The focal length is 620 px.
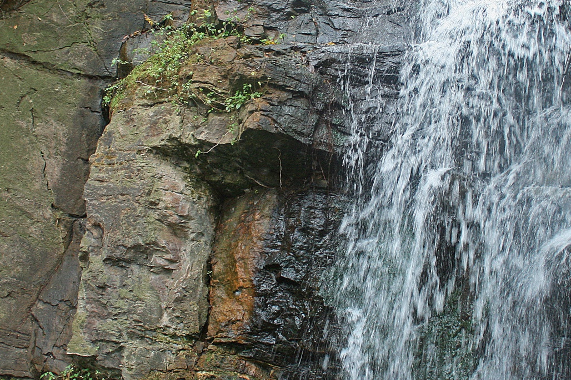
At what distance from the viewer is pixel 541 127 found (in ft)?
19.6

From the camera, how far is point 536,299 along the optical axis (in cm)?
495

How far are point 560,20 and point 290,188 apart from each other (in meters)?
3.32

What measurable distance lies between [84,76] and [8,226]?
5.79ft

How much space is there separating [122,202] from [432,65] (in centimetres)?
332

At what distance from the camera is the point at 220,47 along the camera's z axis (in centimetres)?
595

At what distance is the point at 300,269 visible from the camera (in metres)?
5.49

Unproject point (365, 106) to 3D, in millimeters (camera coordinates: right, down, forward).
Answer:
(774, -810, 5923)

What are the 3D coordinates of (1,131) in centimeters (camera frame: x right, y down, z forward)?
(-286, -60, 634)

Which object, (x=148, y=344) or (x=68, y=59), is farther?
(x=68, y=59)

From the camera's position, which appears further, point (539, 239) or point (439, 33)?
point (439, 33)

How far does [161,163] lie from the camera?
579cm

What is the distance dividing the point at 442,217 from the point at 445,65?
5.63 feet

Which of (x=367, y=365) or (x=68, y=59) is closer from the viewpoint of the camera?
(x=367, y=365)

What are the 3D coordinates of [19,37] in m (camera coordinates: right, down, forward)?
(-2.83, -1.63, 6.60)

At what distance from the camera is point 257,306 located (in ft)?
17.5

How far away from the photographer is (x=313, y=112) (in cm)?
563

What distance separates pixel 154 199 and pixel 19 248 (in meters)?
1.61

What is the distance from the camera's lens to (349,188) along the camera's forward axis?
18.9 ft

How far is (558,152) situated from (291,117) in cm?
259

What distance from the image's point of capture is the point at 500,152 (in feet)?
19.5
